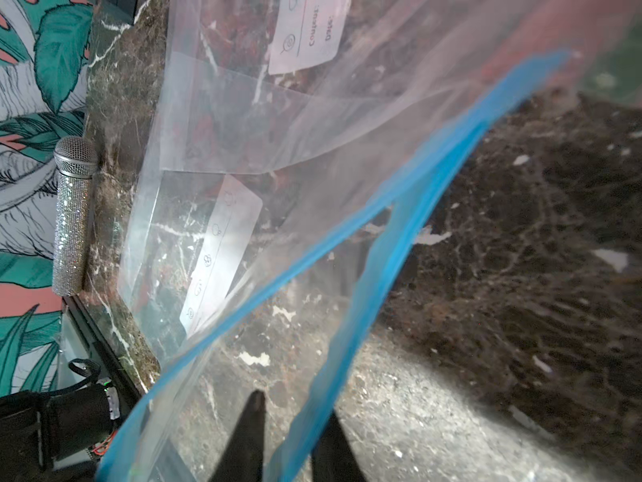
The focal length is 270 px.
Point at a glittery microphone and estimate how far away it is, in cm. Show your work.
Pixel: (72, 217)
Endpoints: (73, 295), (75, 136)
Apparent size = sqrt((75 - 73)**2 + (295 - 136)**2) = 159 px
Real size ~ 23.3 cm
Depth = focal length * real size / apparent size = 270 * 23.3 / 159 = 39.6 cm
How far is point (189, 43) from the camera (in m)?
0.243
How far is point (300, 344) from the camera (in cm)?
16.8
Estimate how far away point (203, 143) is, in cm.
23.2
